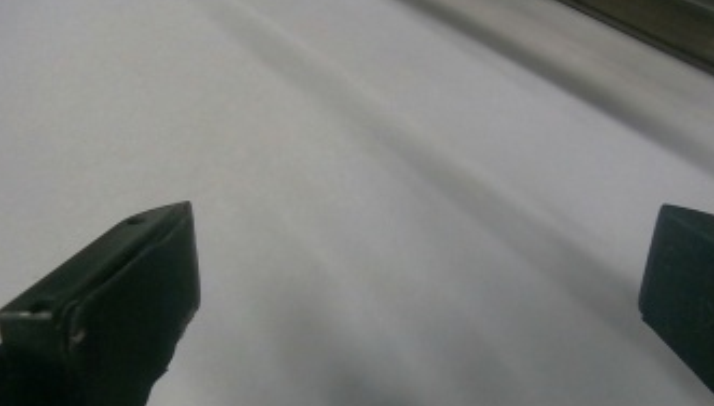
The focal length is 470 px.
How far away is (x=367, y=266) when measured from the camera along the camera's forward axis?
15.1 cm

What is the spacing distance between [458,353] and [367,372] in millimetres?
27

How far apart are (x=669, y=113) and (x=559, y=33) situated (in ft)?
0.187

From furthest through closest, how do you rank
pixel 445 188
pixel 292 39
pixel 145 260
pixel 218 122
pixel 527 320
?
pixel 292 39, pixel 218 122, pixel 445 188, pixel 527 320, pixel 145 260

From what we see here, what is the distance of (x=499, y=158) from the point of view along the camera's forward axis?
168 millimetres

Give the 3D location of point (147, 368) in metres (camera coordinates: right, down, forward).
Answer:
(-0.032, 0.025, 0.072)

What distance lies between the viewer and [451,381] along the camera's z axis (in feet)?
0.429

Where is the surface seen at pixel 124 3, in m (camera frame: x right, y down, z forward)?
(-0.119, -0.102, 0.240)

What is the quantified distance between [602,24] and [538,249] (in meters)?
0.116

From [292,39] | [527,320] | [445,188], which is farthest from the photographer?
[292,39]

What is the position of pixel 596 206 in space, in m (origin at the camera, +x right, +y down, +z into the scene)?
(0.080, 0.001, 0.154)

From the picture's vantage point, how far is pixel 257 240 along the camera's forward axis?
0.526 ft

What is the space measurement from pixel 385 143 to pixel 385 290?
58 mm

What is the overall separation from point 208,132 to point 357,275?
87 millimetres

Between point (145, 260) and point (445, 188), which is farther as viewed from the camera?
point (445, 188)

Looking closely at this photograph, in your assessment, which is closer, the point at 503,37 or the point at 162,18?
the point at 503,37

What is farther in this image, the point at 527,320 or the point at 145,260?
the point at 527,320

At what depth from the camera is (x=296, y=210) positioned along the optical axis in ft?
0.542

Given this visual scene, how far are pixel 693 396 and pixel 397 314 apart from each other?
0.268 feet

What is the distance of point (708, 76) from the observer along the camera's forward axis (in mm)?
178

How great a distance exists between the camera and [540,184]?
161 millimetres

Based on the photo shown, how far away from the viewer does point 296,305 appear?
147mm

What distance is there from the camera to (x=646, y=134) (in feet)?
0.548
